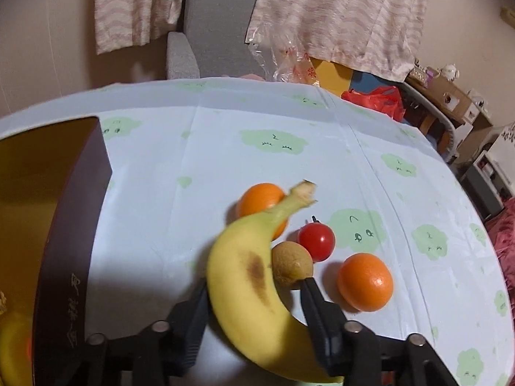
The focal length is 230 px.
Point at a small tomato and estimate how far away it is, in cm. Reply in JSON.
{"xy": [315, 237], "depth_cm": 13.9}
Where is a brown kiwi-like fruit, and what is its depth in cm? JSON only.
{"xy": [292, 261], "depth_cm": 12.4}
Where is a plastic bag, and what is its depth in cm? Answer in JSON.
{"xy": [290, 59], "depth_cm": 47.5}
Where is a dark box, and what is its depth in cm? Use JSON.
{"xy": [66, 261], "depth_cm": 8.5}
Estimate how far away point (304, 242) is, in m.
0.139
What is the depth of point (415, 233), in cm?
19.1
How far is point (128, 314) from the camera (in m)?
0.108
